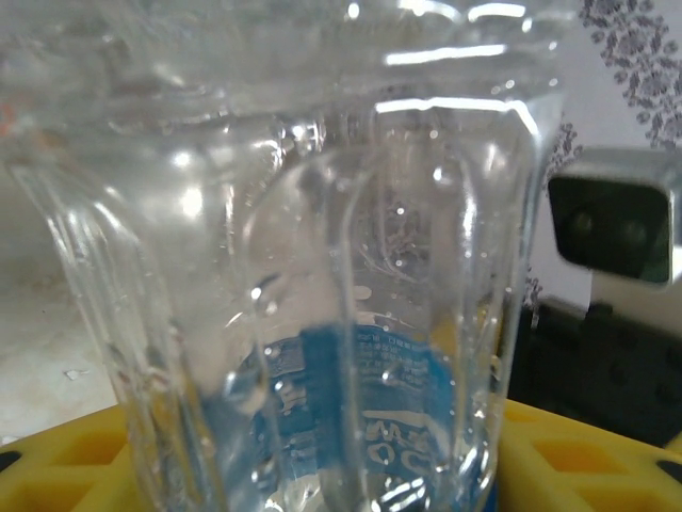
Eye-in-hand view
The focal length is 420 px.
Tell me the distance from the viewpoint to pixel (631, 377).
Judging by eye, pixel (631, 377) is 6.1 in from the camera.
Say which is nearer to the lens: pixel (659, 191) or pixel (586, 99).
Pixel (659, 191) and pixel (586, 99) differ in depth, and the closer of them is pixel (659, 191).
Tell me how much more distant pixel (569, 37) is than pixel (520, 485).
The front-to-back separation from pixel (520, 485) back to pixel (569, 37) is 19.0 in.
